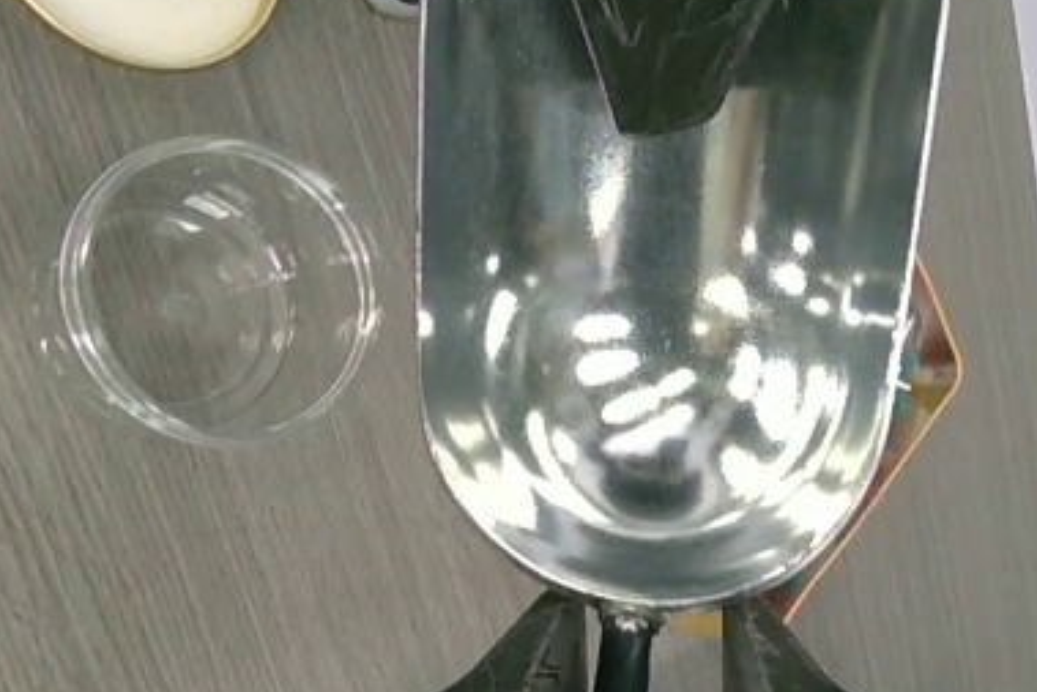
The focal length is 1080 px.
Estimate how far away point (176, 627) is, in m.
0.334
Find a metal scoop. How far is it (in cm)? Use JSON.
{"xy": [660, 318], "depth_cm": 13.1}
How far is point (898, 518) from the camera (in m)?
0.576
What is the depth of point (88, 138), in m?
0.311
